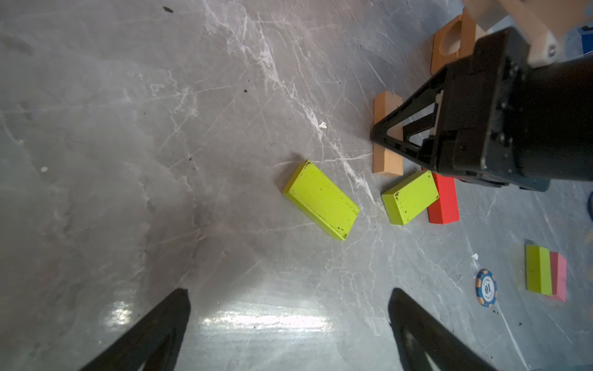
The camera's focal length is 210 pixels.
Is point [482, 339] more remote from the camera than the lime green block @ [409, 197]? yes
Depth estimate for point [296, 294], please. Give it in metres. ~0.160 metres
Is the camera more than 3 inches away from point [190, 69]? yes
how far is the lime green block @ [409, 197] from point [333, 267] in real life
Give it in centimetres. ~9.6 centimetres
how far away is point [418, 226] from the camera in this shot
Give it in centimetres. ~22.1 centimetres
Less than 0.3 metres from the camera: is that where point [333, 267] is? yes
